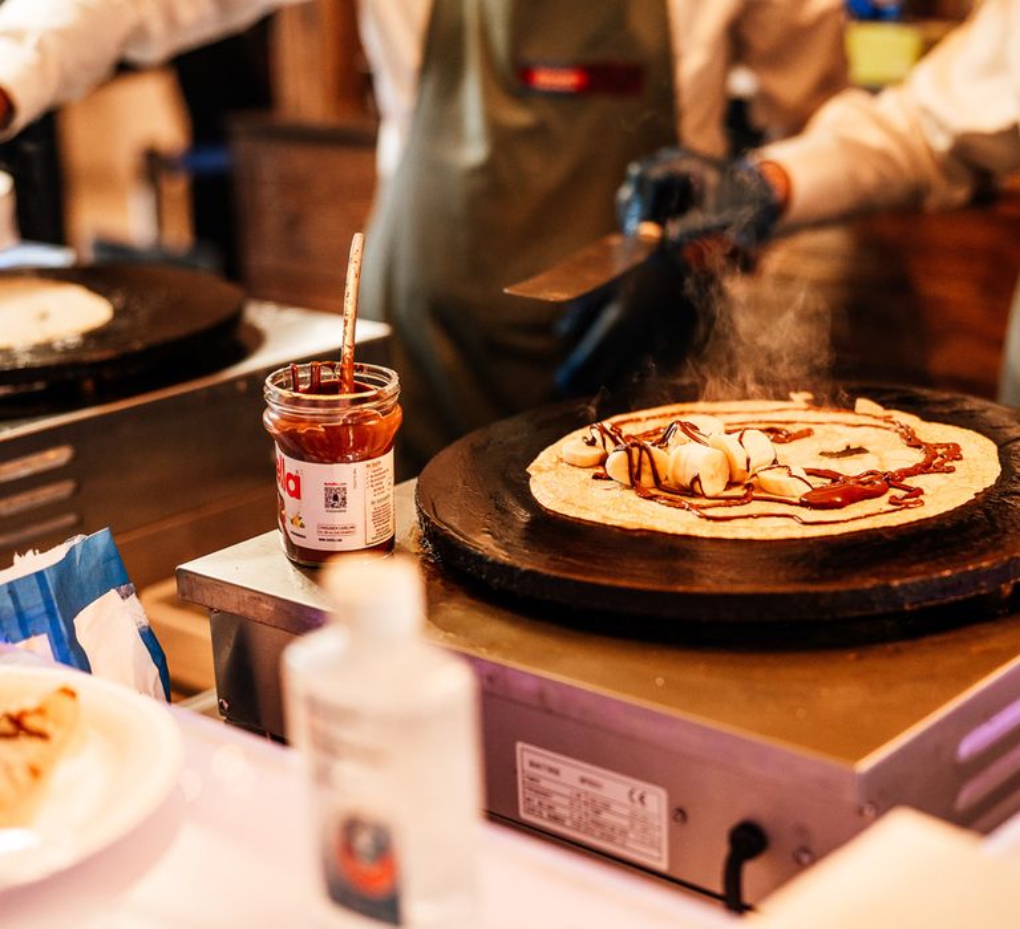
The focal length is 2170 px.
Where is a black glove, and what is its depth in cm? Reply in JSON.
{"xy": [697, 198], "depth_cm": 189.1}
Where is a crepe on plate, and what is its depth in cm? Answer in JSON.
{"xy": [764, 471], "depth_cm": 135.8}
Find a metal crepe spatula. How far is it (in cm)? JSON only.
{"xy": [591, 267], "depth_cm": 162.2}
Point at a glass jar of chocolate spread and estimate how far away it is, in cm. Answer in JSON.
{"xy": [332, 457], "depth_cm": 130.3}
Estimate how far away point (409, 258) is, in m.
2.185
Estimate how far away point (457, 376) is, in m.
2.148
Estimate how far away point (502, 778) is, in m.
1.256
